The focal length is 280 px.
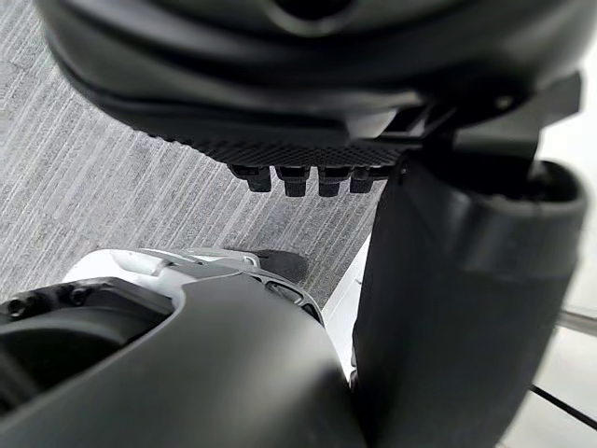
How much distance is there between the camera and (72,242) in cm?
59.8

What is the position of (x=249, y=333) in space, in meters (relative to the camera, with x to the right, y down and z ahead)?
(-0.016, 0.025, 0.073)

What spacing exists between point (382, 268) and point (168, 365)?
4.8cm

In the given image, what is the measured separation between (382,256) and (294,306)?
6.8 cm

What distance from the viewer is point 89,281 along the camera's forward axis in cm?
8.6

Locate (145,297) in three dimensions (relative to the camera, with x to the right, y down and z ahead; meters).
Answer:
(-0.047, 0.017, 0.078)

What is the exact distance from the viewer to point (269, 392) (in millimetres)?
60

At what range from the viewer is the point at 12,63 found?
0.578 m

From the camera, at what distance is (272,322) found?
0.083 m

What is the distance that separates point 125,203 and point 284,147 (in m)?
0.664

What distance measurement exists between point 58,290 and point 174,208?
0.580 metres

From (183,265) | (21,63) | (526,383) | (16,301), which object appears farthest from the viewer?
(21,63)

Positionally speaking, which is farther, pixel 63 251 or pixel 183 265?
pixel 63 251

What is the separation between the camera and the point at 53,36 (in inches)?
1.63

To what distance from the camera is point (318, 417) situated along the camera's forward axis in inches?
2.41

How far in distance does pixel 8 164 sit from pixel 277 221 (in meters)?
0.595

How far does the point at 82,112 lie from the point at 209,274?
2.250 ft

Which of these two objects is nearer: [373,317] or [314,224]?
[373,317]

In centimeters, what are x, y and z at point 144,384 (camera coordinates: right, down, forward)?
(-3.0, 2.6, 5.0)

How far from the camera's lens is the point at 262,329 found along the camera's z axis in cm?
7.7

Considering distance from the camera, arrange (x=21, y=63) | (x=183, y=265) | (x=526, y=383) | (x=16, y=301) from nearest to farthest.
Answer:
(x=526, y=383)
(x=16, y=301)
(x=183, y=265)
(x=21, y=63)

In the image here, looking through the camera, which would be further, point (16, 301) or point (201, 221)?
point (201, 221)

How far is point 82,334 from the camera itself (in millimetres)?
56
